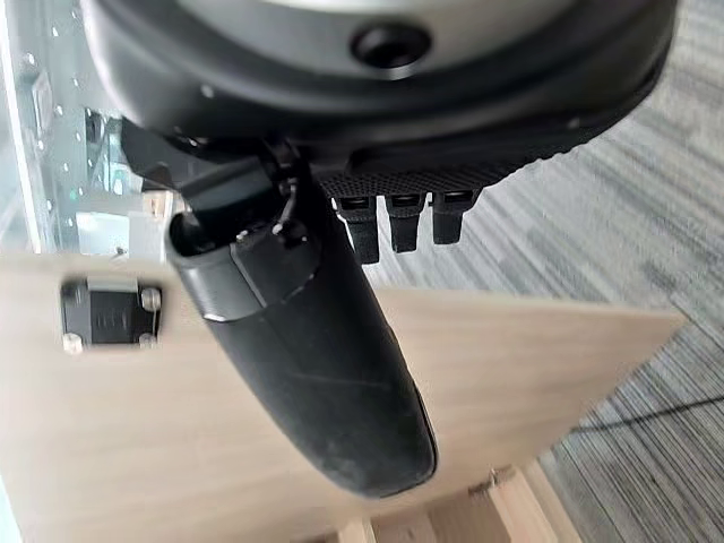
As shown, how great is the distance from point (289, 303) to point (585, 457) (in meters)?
0.826

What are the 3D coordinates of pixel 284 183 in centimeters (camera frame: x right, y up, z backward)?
(-1.3, 1.7, -5.7)

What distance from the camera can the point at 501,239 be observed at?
0.850 meters

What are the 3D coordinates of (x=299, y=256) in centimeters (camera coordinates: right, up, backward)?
(-1.1, 0.5, -5.9)

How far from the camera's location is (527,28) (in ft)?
0.134

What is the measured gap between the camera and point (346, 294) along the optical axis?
0.214ft

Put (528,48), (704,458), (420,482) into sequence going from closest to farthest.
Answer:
(528,48), (420,482), (704,458)

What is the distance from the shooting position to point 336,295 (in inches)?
2.51

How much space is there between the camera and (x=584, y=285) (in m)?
0.678

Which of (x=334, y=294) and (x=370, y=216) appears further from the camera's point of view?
(x=370, y=216)

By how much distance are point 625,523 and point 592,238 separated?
51.9cm

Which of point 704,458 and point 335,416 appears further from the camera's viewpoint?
point 704,458

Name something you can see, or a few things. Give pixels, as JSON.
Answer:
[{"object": "black catch", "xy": [110, 312]}]

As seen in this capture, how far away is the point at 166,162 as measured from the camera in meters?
0.054

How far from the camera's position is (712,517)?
499 mm

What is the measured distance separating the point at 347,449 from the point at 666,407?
28.18 inches

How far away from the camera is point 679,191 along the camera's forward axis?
56.3 cm
